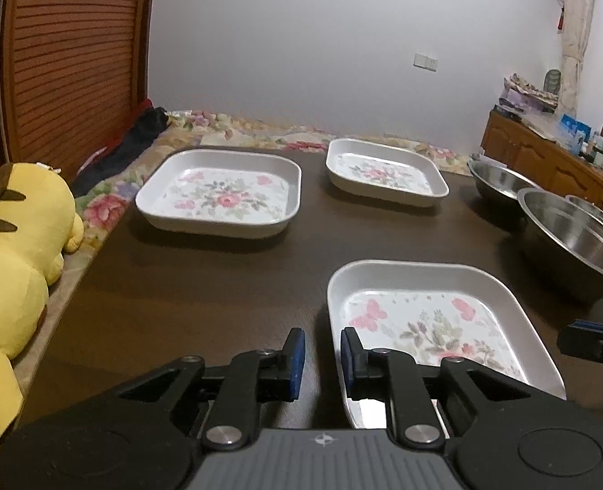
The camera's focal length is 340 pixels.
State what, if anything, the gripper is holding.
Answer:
The gripper's jaws are open and it isn't holding anything.
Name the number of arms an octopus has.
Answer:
An octopus has eight arms.
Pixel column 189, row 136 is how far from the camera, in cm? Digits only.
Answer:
112.8
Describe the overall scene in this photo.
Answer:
A dark brown table holds three white trays with pink floral patterns, along with shiny metal bowls on the right. A yellow plush toy sits at the left edge, and floral fabric lies behind the table near a pale wall. Black gripper jaws reach in from the bottom of the view.
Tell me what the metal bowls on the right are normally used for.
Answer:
They are normally used for mixing, washing or holding food.
